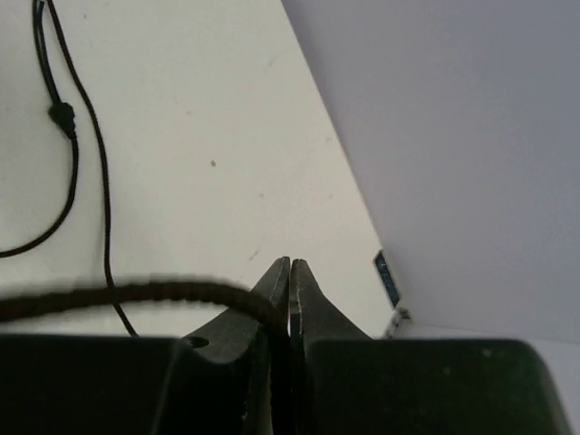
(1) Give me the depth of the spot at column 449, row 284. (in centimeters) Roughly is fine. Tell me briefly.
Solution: The camera is separated from the spot at column 449, row 284 by 65 centimeters.
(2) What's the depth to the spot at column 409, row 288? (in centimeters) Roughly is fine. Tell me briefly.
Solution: Along the camera's viewing axis, the spot at column 409, row 288 is 71 centimeters out.
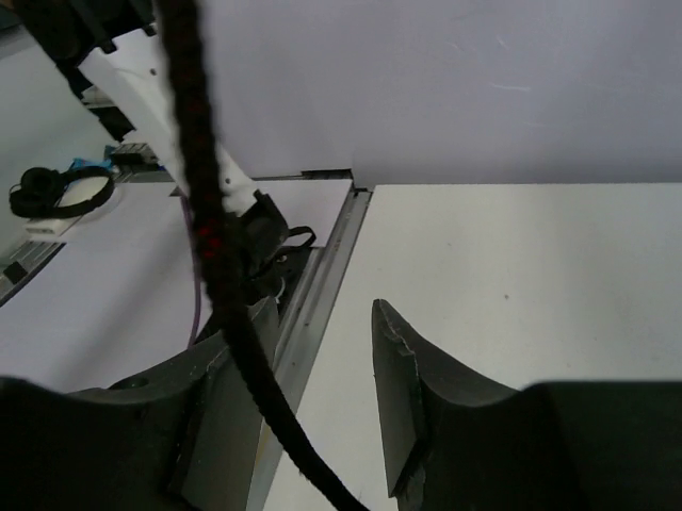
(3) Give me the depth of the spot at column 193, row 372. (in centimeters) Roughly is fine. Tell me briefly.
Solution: The camera is separated from the spot at column 193, row 372 by 8 centimeters.
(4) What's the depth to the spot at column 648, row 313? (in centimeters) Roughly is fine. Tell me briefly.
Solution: Along the camera's viewing axis, the spot at column 648, row 313 is 45 centimeters out.
